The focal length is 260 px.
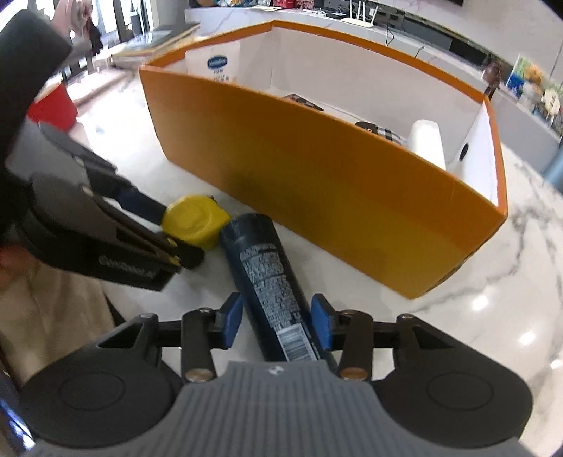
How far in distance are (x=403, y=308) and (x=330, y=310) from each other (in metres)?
0.11

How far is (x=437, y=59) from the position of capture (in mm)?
1019

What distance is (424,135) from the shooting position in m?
0.22

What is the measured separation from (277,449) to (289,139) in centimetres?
14.3

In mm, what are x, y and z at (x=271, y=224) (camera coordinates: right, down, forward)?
(-4, -9, 188)

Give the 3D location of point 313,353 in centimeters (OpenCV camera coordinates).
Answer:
(2.0, 6.4, 13.6)

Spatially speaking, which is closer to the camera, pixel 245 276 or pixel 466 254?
pixel 466 254

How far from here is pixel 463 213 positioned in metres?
0.11

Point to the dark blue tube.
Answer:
(273,285)

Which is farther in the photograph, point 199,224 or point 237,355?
point 199,224

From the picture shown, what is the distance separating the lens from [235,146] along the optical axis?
17.8 centimetres

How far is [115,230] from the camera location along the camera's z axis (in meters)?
0.10

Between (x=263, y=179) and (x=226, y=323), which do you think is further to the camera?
(x=263, y=179)

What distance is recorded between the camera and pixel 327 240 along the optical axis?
0.20 metres

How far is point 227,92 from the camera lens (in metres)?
0.14

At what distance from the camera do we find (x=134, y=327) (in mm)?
78

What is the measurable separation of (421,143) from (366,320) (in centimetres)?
20.1

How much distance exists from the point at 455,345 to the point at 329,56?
0.33m
